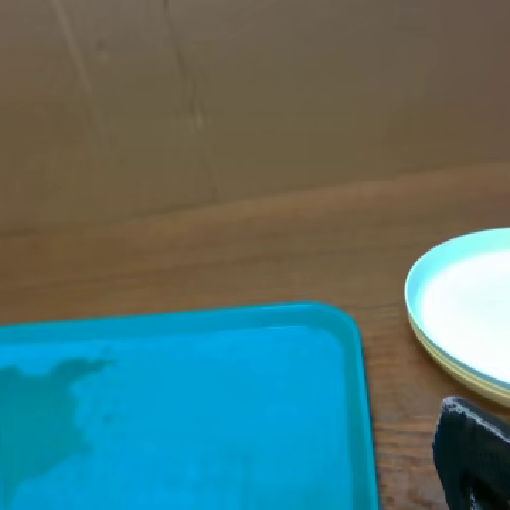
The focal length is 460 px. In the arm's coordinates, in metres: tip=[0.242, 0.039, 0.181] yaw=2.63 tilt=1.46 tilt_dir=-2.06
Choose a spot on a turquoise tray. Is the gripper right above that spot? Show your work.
Turquoise tray: pixel (190, 410)
Spot straight below the gripper: below the image
Gap right in the image: about -0.066 m
Gap up in the image: about 0.173 m
Image right, in the arm's axes = (cos(yaw), sin(yaw)) = (cos(2.63), sin(2.63)) = (-0.872, 0.490)
Image up, in the arm's axes = (-sin(yaw), cos(yaw)) = (-0.490, -0.872)
Move = gap right * image right + gap up * image up = -0.066 * (-0.872, 0.490) + 0.173 * (-0.490, -0.872) = (-0.027, -0.183) m
Target = tip + move = (0.242, 0.039) + (-0.027, -0.183) = (0.215, -0.144) m
Length of the move = sqrt((-0.027)^2 + (-0.183)^2) = 0.185 m
Lined up (within 0.02 m)? 0.185 >= 0.02, so no
